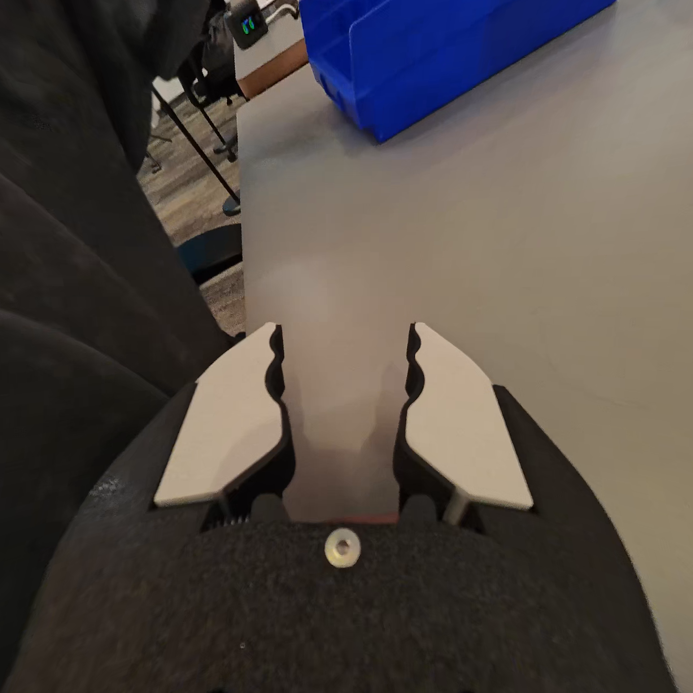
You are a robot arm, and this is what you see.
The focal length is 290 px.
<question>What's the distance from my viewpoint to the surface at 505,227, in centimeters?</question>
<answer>21.8cm</answer>
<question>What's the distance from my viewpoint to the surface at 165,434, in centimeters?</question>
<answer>7.3cm</answer>
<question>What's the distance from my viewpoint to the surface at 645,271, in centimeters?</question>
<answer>16.8cm</answer>
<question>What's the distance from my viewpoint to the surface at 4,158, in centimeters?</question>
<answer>15.2cm</answer>
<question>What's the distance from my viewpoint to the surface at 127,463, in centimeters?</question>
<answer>6.7cm</answer>
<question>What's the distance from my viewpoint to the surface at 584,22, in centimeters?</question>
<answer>29.6cm</answer>
